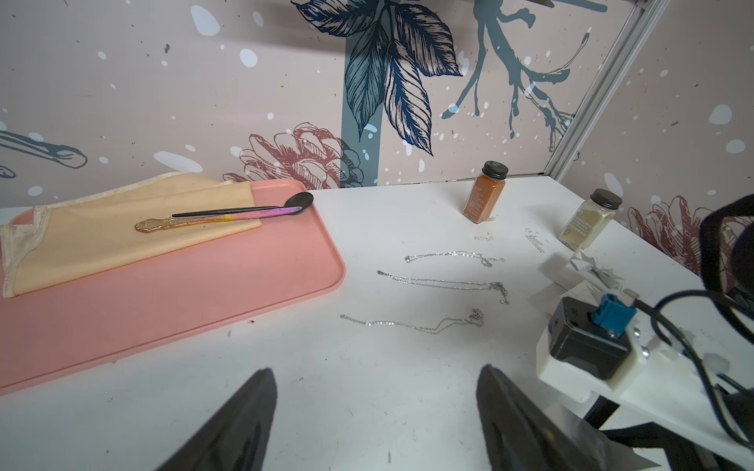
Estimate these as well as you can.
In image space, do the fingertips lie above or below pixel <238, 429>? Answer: In the picture, the fingertips are above pixel <238, 429>.
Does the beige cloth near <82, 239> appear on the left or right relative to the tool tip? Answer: Relative to the end effector, the beige cloth near <82, 239> falls on the left.
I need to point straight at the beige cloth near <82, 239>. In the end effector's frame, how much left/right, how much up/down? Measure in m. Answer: To center the beige cloth near <82, 239> on the tool axis, the gripper moves 0.372 meters to the left and 0.074 meters down.
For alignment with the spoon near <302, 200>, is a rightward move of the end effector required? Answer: no
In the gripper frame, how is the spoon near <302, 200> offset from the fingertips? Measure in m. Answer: In the end effector's own frame, reaching the spoon near <302, 200> takes a move of 0.126 meters to the left, 0.076 meters down and 0.369 meters forward.
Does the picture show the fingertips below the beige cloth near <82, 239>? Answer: Yes.
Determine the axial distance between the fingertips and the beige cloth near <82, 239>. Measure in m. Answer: Depth-wise, along the approach, the beige cloth near <82, 239> lies in front of the fingers by 0.233 meters.
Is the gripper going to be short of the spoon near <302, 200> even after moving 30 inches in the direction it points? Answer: no
